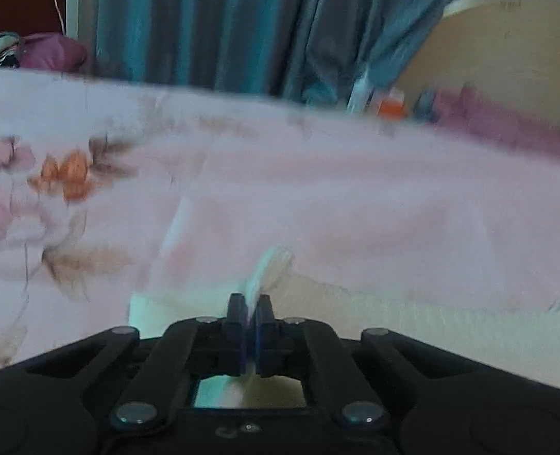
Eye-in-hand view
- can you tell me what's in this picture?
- a black gripper is holding a bit of pale cream fabric over a light pink floral sheet, with blue-grey curtains and some blurry items in the background.
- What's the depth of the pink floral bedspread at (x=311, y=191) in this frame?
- 10.4 inches
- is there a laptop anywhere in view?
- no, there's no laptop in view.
